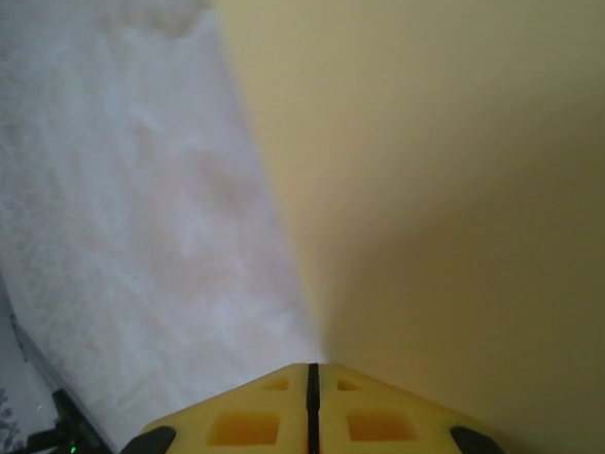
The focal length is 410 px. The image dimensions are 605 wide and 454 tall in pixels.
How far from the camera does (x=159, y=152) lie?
5.31 inches

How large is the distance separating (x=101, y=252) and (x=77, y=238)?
3.4 centimetres

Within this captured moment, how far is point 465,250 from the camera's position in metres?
0.068

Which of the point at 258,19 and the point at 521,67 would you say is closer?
the point at 521,67

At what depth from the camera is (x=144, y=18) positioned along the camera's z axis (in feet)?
0.390

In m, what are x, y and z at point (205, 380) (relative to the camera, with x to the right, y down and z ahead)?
(-0.039, 0.061, 0.160)

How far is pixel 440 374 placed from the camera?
0.077 m

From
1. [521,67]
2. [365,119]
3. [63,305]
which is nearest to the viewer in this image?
[521,67]

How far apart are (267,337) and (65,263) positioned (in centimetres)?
21.0

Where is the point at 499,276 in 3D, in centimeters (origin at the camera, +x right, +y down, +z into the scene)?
(3.2, 0.8, 6.5)

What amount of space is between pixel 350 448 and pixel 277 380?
0.026m

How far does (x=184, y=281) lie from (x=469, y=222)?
0.110 meters

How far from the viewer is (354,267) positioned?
8.7 centimetres

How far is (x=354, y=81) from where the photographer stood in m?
0.074

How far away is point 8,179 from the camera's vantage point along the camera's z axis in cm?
32.5

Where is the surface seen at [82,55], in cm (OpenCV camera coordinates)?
(-8.4, -6.6, 15.7)

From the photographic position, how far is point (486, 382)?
7.1cm

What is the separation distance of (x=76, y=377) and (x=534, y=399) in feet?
1.266

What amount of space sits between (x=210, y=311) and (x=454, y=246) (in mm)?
96

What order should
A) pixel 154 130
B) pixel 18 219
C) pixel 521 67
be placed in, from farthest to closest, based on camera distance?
pixel 18 219, pixel 154 130, pixel 521 67

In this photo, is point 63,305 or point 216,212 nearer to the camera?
point 216,212

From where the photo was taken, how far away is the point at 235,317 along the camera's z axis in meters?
0.129
